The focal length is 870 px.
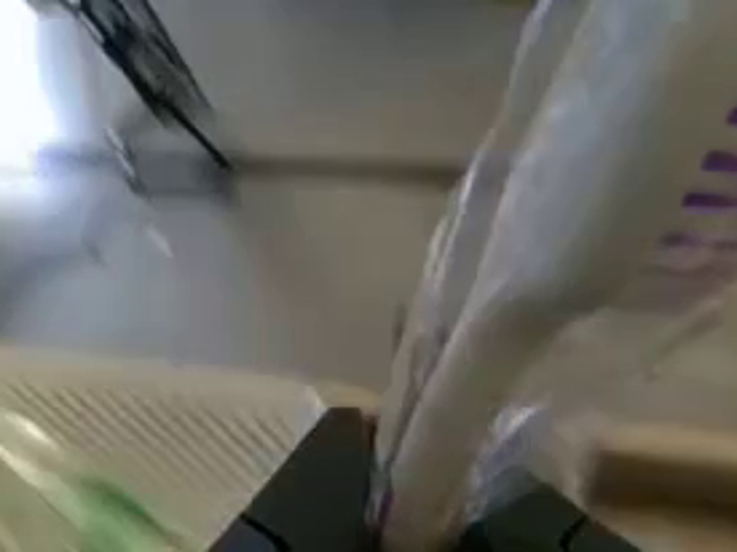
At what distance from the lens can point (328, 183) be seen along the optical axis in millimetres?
2014

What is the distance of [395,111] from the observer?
7.225ft

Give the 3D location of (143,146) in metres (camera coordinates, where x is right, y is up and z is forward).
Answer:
(-0.584, 0.337, 2.219)

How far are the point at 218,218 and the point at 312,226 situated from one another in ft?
0.750

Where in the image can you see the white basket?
(121, 467)

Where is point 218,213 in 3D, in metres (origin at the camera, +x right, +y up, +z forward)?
(-0.346, 0.144, 1.976)

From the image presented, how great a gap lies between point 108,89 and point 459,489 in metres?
2.590

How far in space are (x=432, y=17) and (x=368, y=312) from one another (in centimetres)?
120.8

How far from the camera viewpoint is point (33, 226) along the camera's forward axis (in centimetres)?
204.6

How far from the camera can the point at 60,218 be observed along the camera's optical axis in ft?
6.749

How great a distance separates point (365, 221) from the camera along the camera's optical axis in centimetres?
189.9

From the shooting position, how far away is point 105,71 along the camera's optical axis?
2577 millimetres

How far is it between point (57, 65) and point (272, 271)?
4.247 feet

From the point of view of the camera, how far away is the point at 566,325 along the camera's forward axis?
78 mm

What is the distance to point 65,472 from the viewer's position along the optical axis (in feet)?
1.188

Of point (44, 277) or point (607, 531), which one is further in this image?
point (44, 277)

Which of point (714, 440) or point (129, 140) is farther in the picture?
point (129, 140)

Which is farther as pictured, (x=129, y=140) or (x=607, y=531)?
(x=129, y=140)

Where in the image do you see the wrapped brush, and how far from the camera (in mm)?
(698, 76), 70 mm
